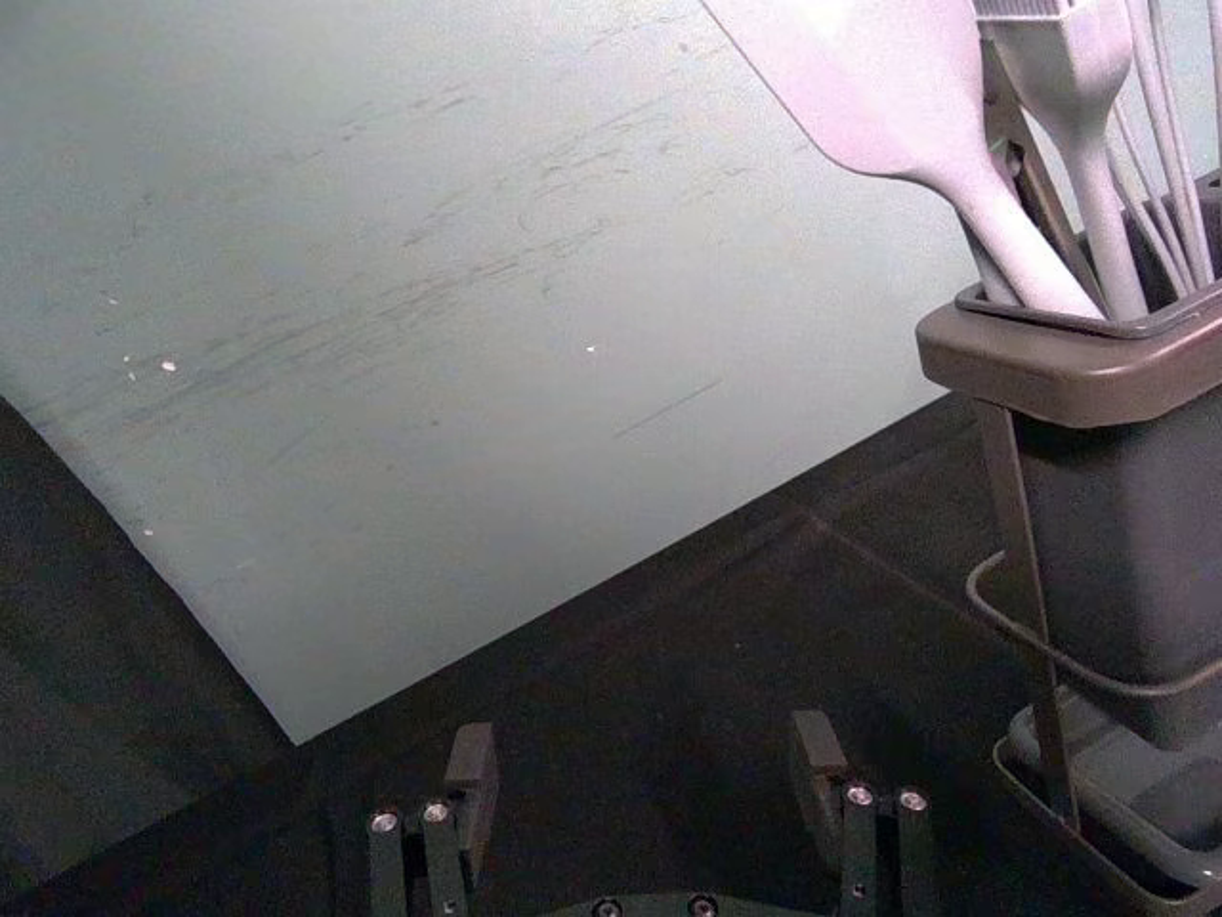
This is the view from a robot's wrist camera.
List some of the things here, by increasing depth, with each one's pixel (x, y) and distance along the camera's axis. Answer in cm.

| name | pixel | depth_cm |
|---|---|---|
| white basting brush | [1066, 62] | 14.2 |
| pink spatula | [884, 88] | 14.8 |

